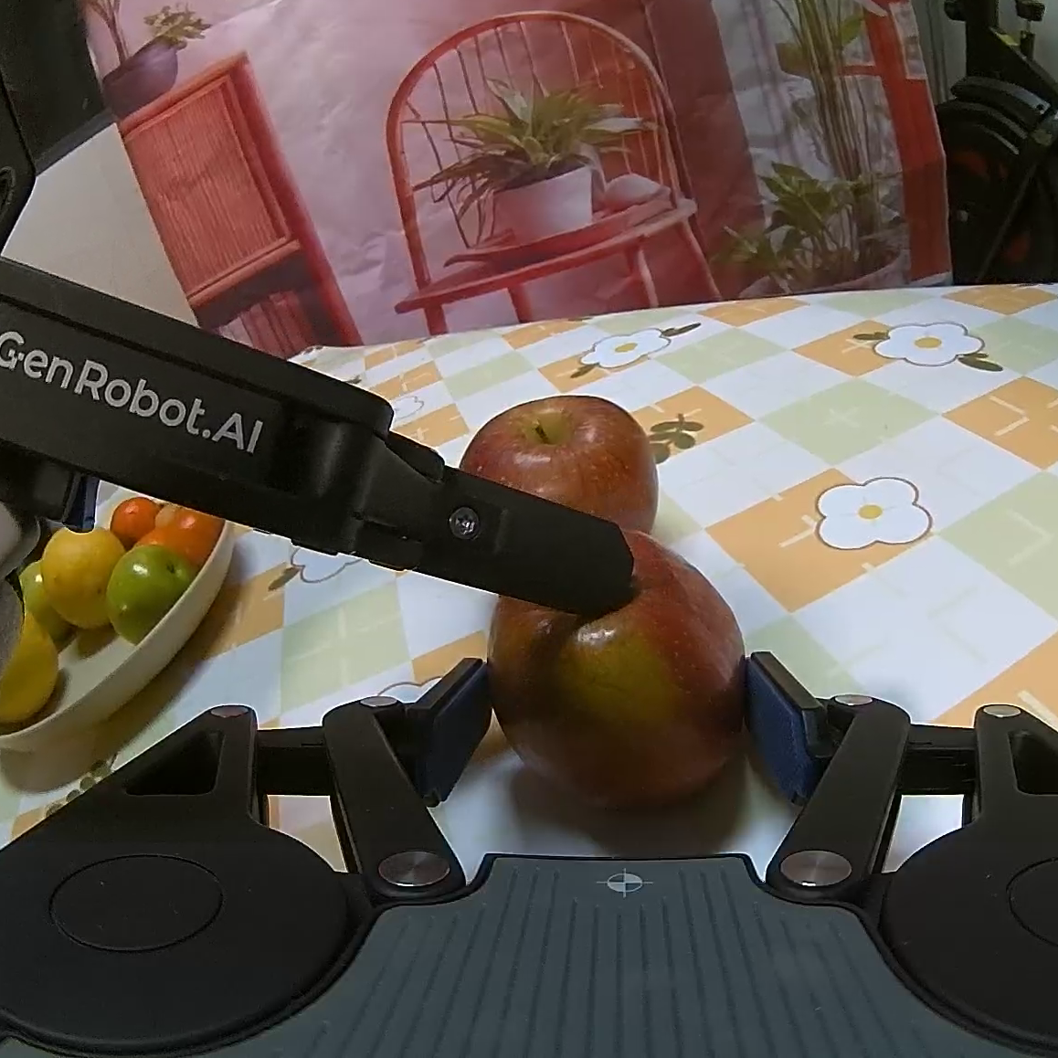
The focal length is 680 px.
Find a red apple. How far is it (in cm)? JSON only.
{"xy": [625, 705], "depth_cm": 11.3}
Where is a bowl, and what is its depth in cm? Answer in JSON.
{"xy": [127, 668], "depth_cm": 21.6}
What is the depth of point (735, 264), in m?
1.004
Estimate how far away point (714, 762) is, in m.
0.123
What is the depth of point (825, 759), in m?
0.091
